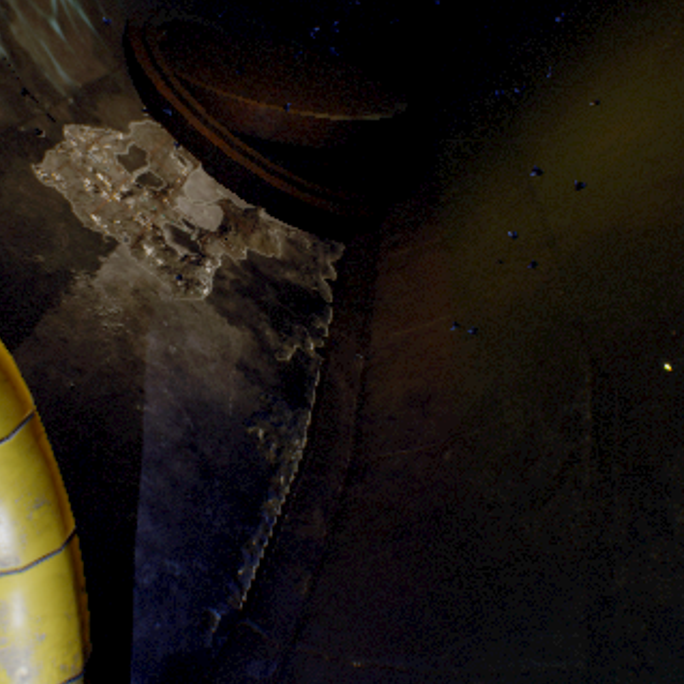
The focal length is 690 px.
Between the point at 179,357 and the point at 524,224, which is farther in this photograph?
the point at 524,224

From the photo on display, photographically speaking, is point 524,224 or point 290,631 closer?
point 290,631

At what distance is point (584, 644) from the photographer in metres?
2.63

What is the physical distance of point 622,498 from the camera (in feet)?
9.94

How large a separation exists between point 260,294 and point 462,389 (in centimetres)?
152

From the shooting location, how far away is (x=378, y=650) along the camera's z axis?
321 centimetres

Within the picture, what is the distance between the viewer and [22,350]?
10.7 ft

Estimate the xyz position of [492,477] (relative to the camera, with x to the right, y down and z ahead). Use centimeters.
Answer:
(67, 60, 348)

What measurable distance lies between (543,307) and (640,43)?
2.80 metres

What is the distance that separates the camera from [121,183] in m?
4.43

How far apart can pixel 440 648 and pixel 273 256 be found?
302cm

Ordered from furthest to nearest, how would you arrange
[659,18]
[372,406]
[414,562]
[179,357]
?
[659,18]
[372,406]
[179,357]
[414,562]

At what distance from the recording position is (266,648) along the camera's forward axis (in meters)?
3.39

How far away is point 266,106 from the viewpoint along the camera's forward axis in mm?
5342

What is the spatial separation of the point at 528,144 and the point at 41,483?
5.12 meters

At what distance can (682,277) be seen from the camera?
3493 mm

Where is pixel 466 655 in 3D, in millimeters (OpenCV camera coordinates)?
(443, 1174, 2962)

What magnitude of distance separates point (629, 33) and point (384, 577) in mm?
4830

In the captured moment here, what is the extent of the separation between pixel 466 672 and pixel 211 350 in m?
2.04

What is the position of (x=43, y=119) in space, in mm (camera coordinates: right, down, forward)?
(-1979, -1481, 4151)

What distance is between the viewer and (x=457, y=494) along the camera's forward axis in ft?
11.7

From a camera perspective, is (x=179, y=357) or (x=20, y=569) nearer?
(x=20, y=569)

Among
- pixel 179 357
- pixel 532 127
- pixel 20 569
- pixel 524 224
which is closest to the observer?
pixel 20 569
